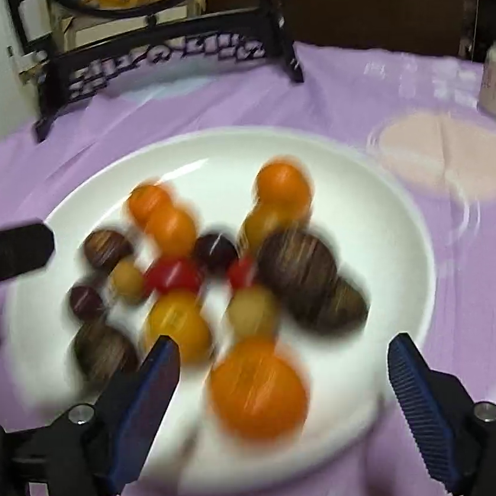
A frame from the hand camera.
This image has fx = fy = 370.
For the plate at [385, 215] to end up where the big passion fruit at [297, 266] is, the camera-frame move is 57mm to the left, 29mm down and 58mm back.
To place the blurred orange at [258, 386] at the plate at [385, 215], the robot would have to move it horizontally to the right in the image.
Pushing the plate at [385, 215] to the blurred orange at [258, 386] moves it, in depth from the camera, closer
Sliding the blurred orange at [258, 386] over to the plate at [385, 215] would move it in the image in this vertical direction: up.
